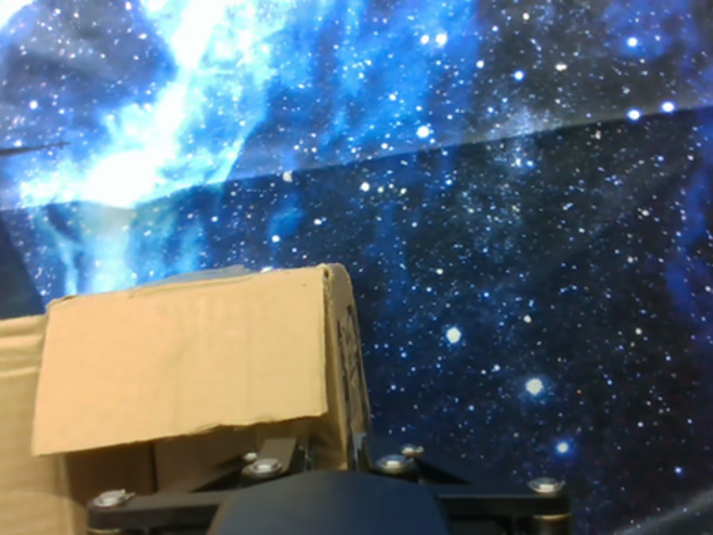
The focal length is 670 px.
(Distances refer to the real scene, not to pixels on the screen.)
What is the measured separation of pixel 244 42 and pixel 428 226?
0.472ft

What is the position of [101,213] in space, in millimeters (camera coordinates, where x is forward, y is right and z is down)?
(392, -146, -31)

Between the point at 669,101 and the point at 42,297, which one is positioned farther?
the point at 42,297

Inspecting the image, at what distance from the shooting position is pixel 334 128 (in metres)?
0.379

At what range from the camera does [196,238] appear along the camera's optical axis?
15.29 inches

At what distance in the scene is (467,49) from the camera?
371 mm

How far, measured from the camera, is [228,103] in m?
0.382

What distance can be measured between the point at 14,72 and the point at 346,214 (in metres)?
0.207

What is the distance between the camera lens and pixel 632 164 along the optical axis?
370 mm

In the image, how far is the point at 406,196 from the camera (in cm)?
37.9

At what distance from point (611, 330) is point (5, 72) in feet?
1.208

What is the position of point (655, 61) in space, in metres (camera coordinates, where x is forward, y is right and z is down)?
(0.366, 0.157, -0.108)

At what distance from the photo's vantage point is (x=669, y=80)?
36.6 centimetres

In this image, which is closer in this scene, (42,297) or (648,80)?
(648,80)

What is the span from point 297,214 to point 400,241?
0.194 feet

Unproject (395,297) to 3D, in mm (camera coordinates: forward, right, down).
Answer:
(383, 22, 16)

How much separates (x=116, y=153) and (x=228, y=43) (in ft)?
0.291

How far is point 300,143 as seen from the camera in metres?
0.381

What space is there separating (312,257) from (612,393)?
179 mm

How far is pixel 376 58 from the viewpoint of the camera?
37.5 cm
